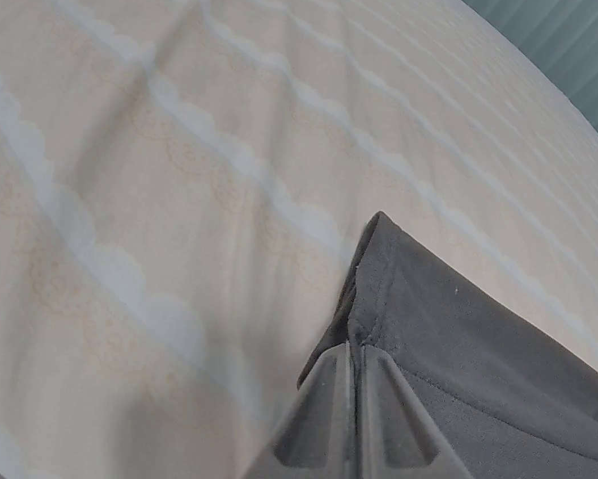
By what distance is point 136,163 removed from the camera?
0.121 metres

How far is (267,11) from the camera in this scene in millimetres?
209

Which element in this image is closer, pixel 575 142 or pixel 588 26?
pixel 575 142

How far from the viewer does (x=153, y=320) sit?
10.0cm

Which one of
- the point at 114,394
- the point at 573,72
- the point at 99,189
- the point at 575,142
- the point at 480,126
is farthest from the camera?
the point at 573,72

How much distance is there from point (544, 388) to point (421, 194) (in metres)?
0.151

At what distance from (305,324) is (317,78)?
163 mm

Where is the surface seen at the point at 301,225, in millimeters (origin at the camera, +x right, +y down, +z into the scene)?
(1, -6, 139)

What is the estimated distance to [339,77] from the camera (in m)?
0.198

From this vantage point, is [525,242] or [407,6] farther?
[407,6]

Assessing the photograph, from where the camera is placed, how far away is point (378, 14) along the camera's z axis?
30.2 centimetres

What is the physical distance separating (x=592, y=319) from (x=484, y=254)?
0.164m

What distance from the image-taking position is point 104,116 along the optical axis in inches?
4.80

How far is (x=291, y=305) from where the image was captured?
0.122 meters

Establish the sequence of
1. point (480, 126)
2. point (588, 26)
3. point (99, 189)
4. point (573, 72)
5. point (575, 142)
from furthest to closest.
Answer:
point (573, 72), point (588, 26), point (575, 142), point (480, 126), point (99, 189)

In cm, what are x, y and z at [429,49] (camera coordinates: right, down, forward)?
(16.2, -24.5, 30.6)

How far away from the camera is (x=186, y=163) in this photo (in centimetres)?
13.1

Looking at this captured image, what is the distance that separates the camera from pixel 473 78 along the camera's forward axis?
0.323m

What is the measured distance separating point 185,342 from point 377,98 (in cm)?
20.5

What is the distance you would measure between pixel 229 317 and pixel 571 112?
1.102m

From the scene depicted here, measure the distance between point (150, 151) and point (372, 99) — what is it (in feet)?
0.523

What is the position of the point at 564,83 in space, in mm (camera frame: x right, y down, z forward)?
(1238, -723, 909)
